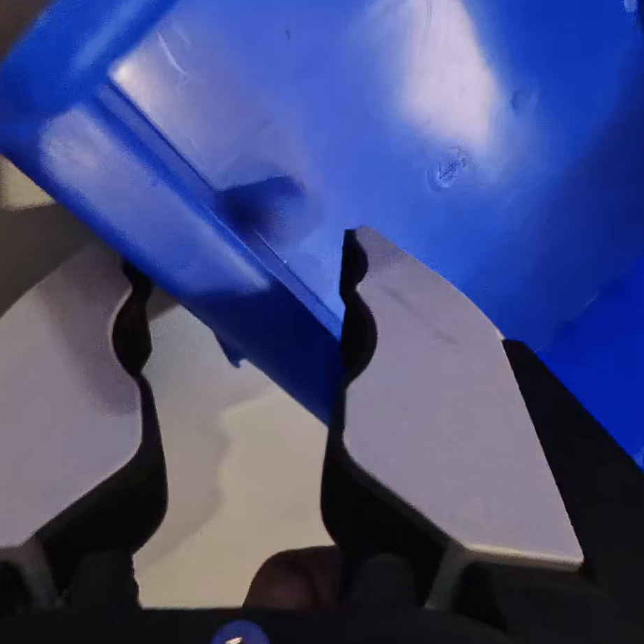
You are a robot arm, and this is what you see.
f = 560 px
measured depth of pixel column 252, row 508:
20.9 centimeters
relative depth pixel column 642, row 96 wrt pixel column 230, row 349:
7.8 centimeters
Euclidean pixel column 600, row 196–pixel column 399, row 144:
8.7 centimeters
